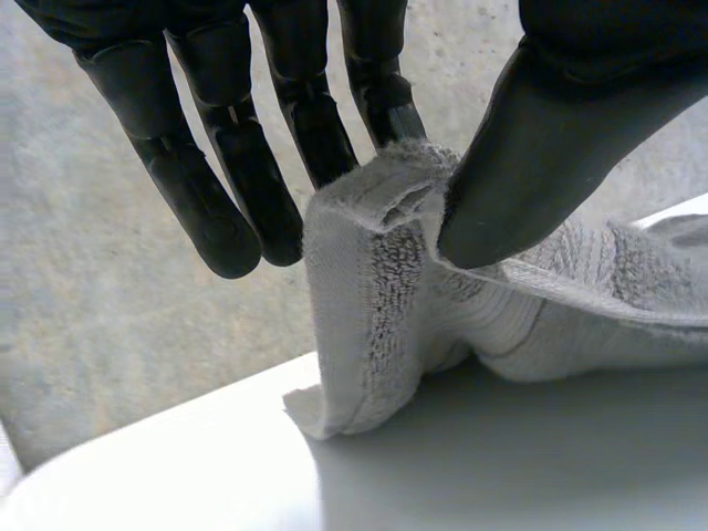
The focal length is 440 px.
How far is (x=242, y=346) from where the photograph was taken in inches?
22.41

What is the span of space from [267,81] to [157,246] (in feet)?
0.837

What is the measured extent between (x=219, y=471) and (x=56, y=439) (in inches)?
11.30

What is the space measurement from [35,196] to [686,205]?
101.1 centimetres

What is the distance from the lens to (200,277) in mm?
550

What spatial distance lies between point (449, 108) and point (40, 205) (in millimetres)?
556

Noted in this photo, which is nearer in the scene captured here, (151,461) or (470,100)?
(151,461)

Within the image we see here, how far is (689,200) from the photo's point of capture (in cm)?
81.5

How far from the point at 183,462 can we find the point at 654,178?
2.913 ft

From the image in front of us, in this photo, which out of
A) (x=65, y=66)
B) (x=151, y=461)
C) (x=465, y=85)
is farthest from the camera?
(x=465, y=85)

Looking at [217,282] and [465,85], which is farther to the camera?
[465,85]

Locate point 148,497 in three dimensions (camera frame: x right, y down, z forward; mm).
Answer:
(-166, 183, 346)

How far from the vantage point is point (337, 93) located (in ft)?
1.964

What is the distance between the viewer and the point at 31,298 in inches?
19.40

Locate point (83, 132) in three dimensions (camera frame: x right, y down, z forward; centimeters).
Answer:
(-31.7, -16.0, 50.3)

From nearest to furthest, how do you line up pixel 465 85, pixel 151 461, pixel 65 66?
pixel 151 461, pixel 65 66, pixel 465 85

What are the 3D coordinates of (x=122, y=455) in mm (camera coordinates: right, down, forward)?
(-238, 190, 440)

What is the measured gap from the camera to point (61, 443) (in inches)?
19.93

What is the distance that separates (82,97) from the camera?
50.1 centimetres

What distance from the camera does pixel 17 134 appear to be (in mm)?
483

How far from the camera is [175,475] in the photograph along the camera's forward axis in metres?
0.368

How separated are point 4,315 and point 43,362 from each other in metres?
0.066

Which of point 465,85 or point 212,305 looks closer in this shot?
point 212,305
